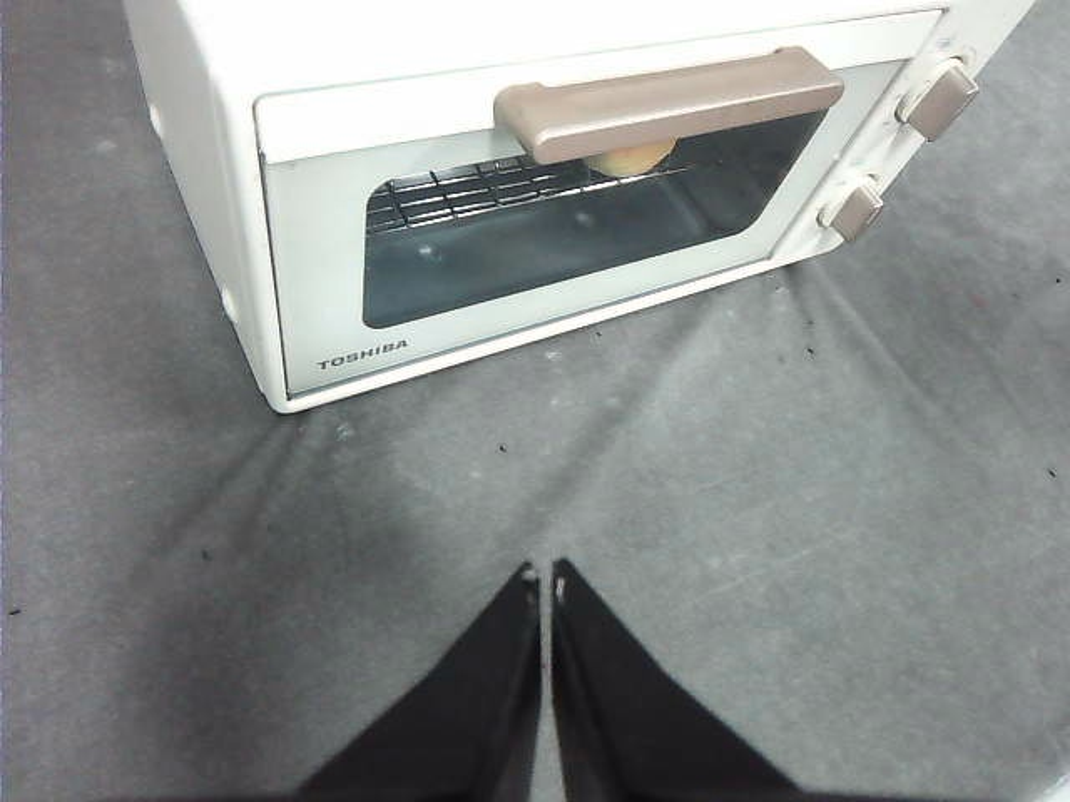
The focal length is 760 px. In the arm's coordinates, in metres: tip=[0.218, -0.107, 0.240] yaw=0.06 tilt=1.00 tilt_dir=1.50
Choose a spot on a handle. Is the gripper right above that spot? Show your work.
Handle: pixel (574, 121)
Spot straight below the gripper: (447, 787)
Offset right in the picture ≈ 0.013 m
Offset up in the picture ≈ 0.156 m
Picture right, in the arm's axes = (cos(yaw), sin(yaw)) = (cos(0.06), sin(0.06)) = (0.998, 0.060)
Picture up, in the arm's axes = (-sin(yaw), cos(yaw)) = (-0.060, 0.998)
Move = offset right · picture right + offset up · picture up = 0.013 · (0.998, 0.060) + 0.156 · (-0.060, 0.998) = (0.004, 0.156) m
Target = tip + move = (0.218, -0.107) + (0.004, 0.156) = (0.222, 0.049) m
Length of the move = √(0.004² + 0.156²) = 0.156 m
Lined up (within 0.02 m)? 0.156 ≥ 0.02, so no
